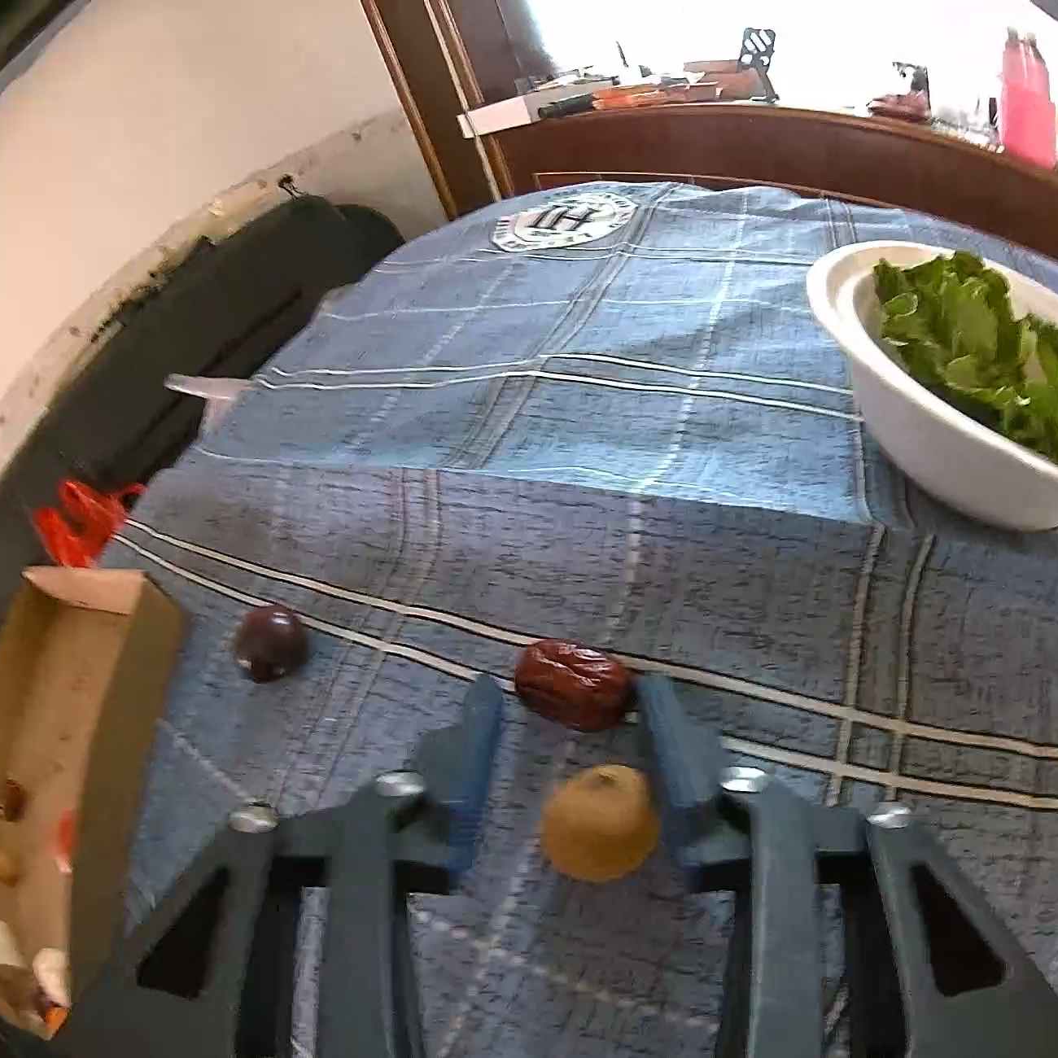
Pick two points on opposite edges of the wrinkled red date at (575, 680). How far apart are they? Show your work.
Physical size ~ 2.0 cm
Edge pixels: (559, 723), (588, 648)
Size in the image = sqrt((588 - 559)**2 + (723 - 648)**2) = 80 px
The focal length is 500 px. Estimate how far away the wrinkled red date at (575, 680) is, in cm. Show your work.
Depth = focal length * physical size / size in the image = 500 * 2.0 / 80 = 12.5 cm
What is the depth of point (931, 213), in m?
0.35
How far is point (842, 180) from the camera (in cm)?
39.9
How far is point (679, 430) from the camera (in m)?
0.18
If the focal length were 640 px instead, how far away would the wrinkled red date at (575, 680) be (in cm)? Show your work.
Depth = focal length * physical size / size in the image = 640 * 2.0 / 80 = 16.0 cm
